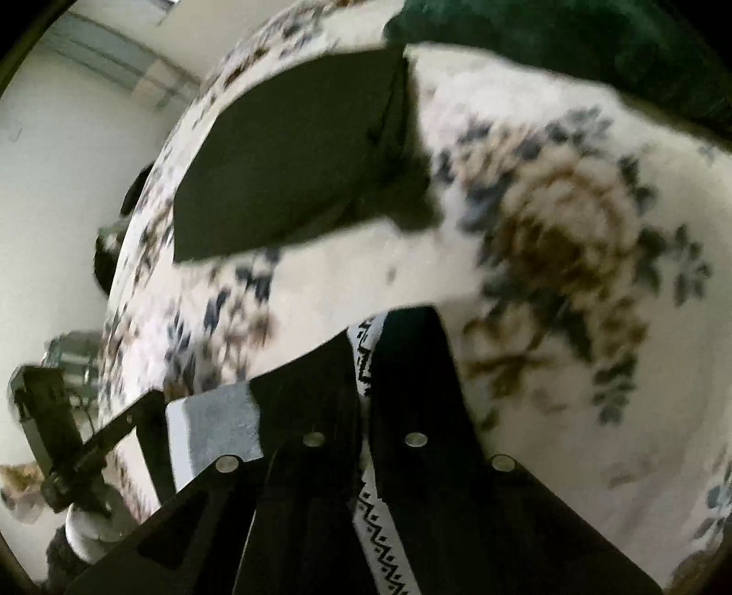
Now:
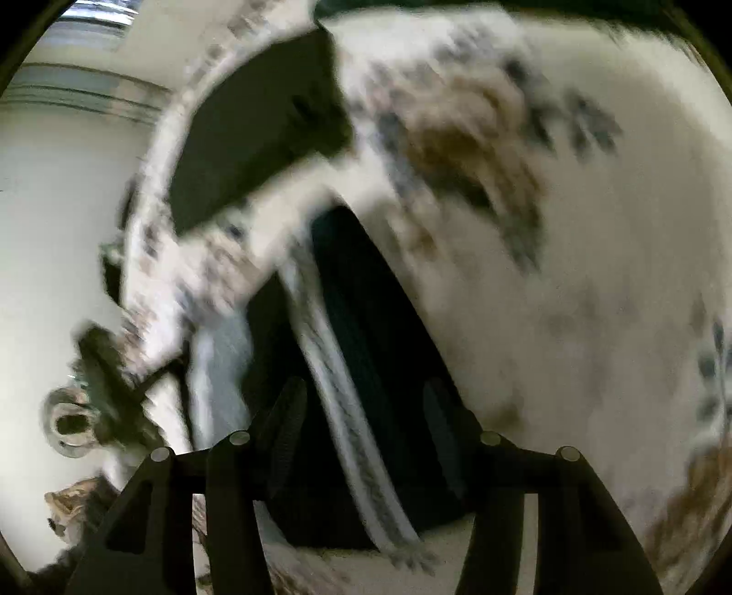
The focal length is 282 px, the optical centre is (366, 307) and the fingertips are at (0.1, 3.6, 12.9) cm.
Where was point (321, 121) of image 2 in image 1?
[397, 171]
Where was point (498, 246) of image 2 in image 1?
[586, 388]
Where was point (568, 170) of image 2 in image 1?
[669, 316]
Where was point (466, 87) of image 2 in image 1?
[575, 178]
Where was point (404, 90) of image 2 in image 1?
[502, 161]
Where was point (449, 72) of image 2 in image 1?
[557, 152]
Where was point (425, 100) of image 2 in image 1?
[526, 180]
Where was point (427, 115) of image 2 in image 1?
[528, 202]
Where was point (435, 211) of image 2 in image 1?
[522, 327]
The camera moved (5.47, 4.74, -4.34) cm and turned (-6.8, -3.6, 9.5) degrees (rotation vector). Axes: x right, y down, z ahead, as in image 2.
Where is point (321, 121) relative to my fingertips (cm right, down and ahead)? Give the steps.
Match in image 1: (397, 171)
Lens distortion: too large to triangulate
Depth by eye ≈ 21.1 cm
Right of the camera ≈ -4.0 cm
Down from the camera ≈ -16.7 cm
From the fingertips = (right, down, depth) − fingertips = (-4.0, -16.7, 21.1) − (0.1, 3.6, 12.9) = (-4.1, -20.3, 8.2) cm
Between the fingers? no
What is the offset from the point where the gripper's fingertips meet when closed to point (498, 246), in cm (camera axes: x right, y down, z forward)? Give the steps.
Match in image 1: (586, 388)
Lens distortion: too large to triangulate
Depth by eye ≈ 16.1 cm
Right of the camera ≈ 8.3 cm
Down from the camera ≈ -3.8 cm
From the fingertips = (right, down, depth) − fingertips = (8.3, -3.8, 16.1) − (0.1, 3.6, 12.9) = (8.2, -7.4, 3.2) cm
Between the fingers? no
